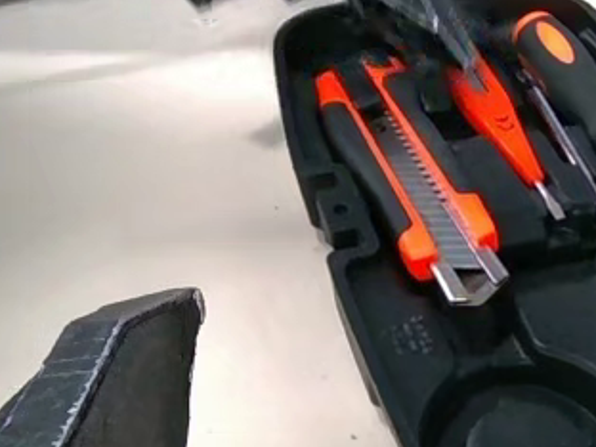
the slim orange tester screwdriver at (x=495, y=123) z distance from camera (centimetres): 27.2
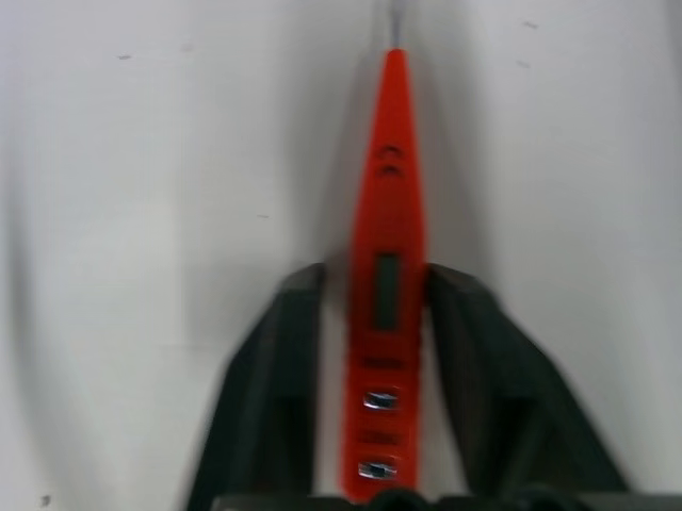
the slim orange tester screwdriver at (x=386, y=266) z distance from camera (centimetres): 9.7
